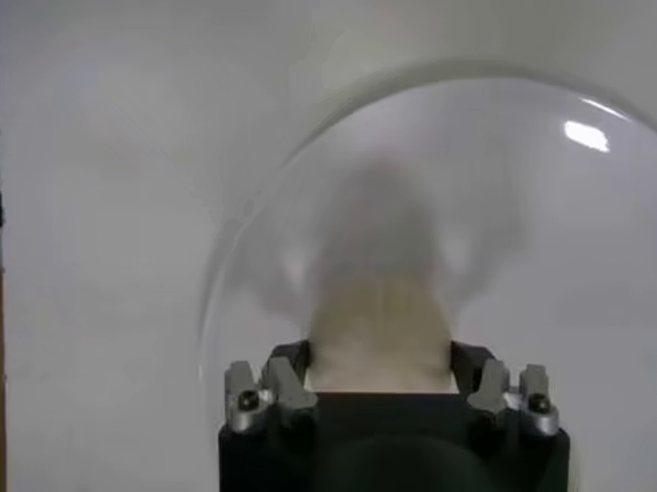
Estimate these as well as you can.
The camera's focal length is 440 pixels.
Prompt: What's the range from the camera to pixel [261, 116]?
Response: 26.0 centimeters.

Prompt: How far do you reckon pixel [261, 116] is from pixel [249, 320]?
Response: 11.8 centimeters.

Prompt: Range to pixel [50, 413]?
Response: 25.9 centimeters.

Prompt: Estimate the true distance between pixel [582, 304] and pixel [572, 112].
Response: 11.1 centimeters.

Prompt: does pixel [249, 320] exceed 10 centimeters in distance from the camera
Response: Yes.

